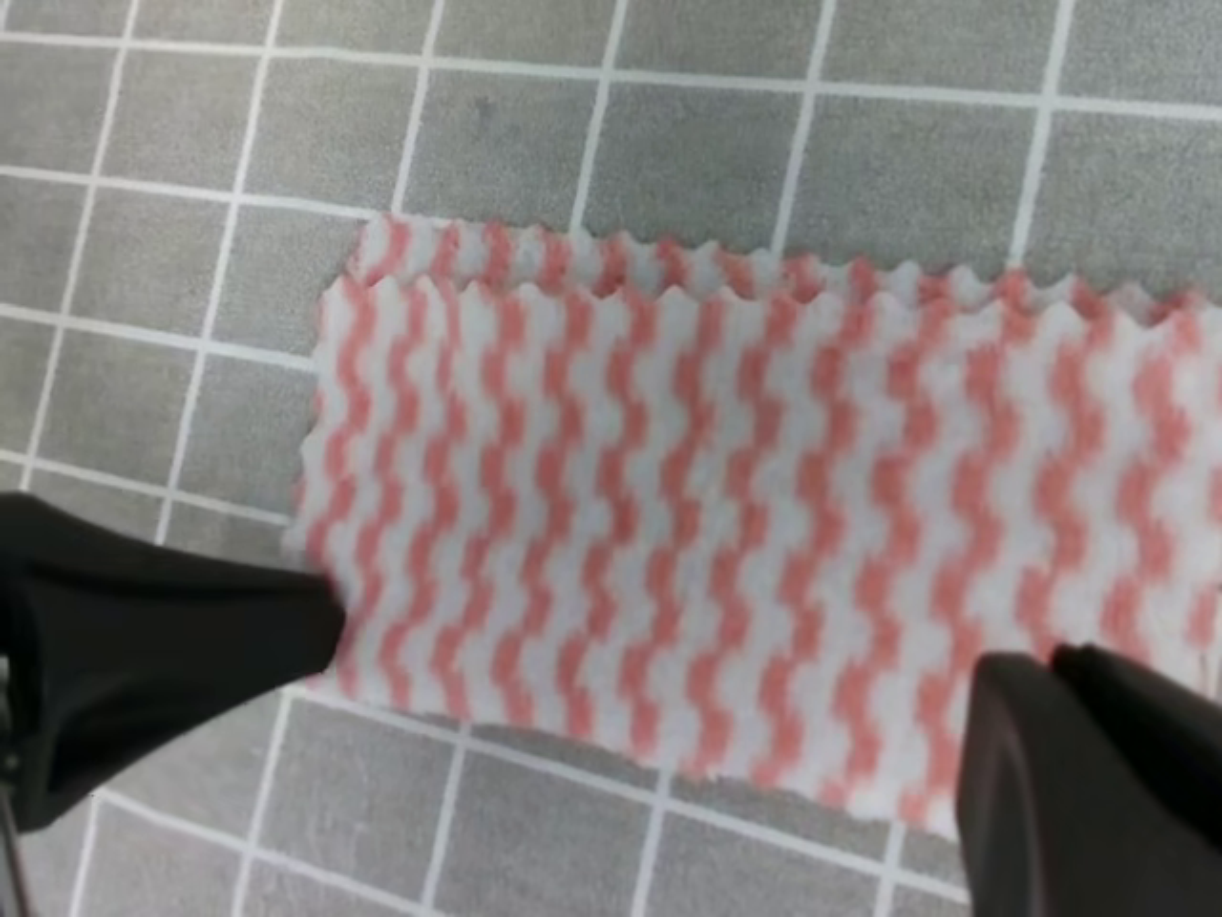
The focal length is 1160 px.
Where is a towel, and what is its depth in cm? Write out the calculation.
Position in the image: (762, 518)
Endpoints: (738, 777), (784, 262)
Size in the image = √((784 - 738)² + (777 - 262)²) = 517 px
Actual size ≈ 10.9 cm
Depth = focal length × actual size / size in the image = 1160 × 10.9 / 517 = 24.5 cm
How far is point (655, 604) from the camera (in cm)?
25.0
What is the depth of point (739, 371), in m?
0.249
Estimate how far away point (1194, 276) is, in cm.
22.2
